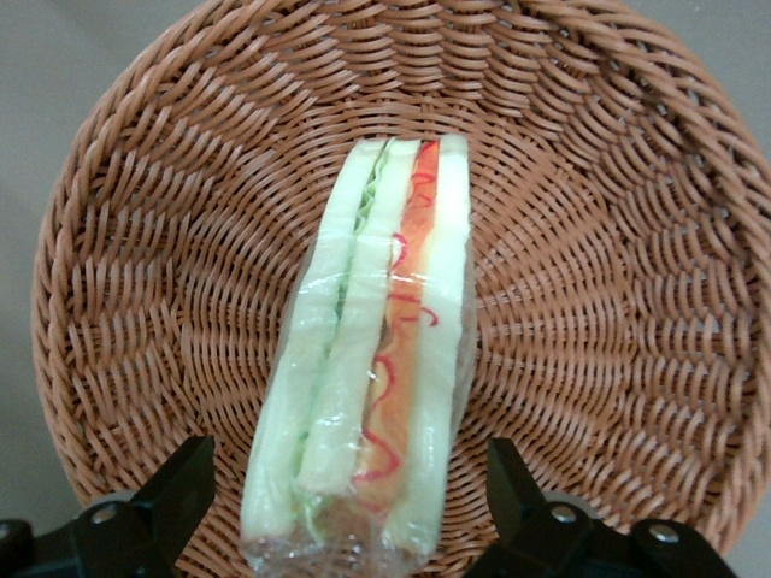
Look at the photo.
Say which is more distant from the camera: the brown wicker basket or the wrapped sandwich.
It's the brown wicker basket.
